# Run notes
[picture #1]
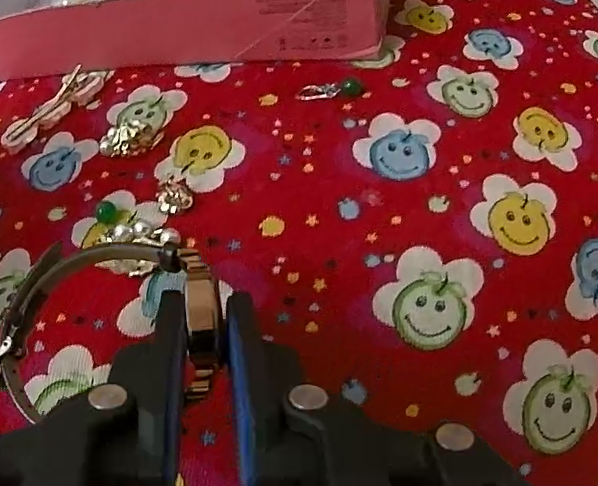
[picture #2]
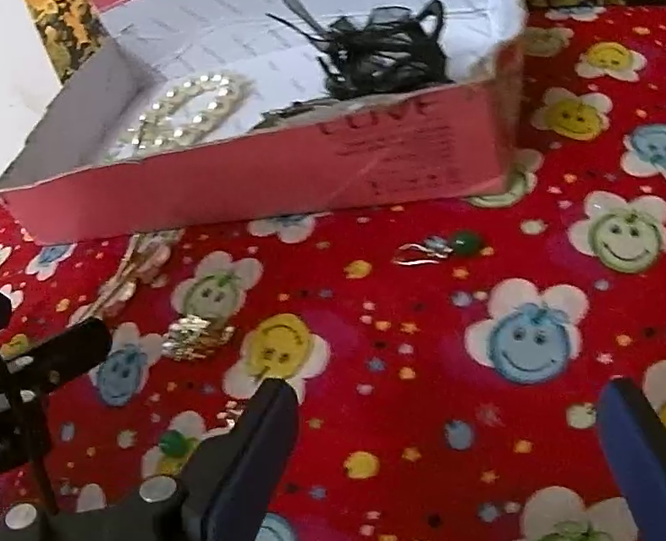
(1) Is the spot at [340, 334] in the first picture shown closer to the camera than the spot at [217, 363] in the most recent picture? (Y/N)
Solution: Y
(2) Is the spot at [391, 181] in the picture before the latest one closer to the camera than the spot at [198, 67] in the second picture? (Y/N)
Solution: Y
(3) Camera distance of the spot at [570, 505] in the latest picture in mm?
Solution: 119 mm
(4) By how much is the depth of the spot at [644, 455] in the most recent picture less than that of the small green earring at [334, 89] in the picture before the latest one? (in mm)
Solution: 147 mm
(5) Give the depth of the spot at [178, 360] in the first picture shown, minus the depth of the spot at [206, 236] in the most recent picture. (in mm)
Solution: -148 mm
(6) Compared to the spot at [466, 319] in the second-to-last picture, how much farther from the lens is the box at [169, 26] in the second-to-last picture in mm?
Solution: 62 mm
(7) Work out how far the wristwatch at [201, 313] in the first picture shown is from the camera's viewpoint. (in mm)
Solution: 111 mm
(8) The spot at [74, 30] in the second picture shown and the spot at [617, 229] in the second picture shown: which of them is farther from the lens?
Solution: the spot at [74, 30] in the second picture shown
